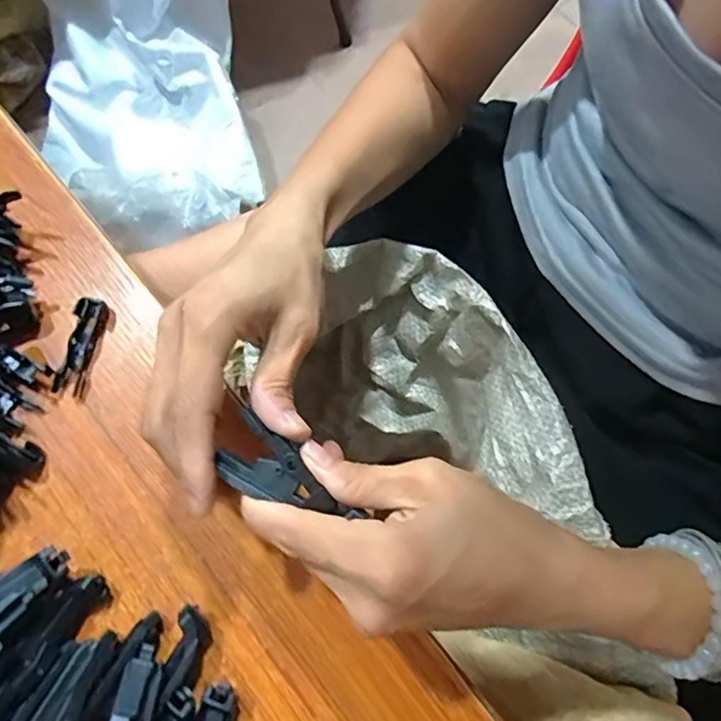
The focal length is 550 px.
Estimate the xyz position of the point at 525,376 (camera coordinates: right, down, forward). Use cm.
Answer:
(10.6, 1.0, 35.3)

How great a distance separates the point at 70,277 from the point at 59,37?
96.8 centimetres

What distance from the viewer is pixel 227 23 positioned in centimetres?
94.7

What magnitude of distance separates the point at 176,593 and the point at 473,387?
10.47 inches

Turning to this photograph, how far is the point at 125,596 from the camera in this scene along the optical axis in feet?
0.876

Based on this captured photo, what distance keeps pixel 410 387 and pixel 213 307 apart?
25.1cm

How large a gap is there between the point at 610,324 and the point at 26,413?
0.341 m

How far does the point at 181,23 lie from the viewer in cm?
91.4

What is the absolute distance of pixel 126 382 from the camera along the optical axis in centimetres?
30.0

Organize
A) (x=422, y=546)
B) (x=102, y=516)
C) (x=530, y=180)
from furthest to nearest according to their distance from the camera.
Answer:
(x=530, y=180) → (x=102, y=516) → (x=422, y=546)

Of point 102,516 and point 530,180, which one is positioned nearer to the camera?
point 102,516

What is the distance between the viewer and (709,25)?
0.665 ft

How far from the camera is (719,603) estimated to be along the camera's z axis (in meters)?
0.217

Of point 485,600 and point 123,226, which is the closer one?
point 485,600

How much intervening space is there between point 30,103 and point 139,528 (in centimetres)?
115.7

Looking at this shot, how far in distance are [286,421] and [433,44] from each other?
259 millimetres

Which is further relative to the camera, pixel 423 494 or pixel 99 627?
pixel 99 627

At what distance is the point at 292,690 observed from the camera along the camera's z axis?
0.839 feet

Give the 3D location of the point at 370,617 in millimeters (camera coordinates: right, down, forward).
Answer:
(3, 88, 187)

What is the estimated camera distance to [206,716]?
9.66 inches

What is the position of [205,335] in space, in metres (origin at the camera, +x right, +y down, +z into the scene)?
(-0.059, -0.010, 0.207)

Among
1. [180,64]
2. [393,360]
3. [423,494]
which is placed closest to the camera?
[423,494]

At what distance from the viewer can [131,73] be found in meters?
1.025
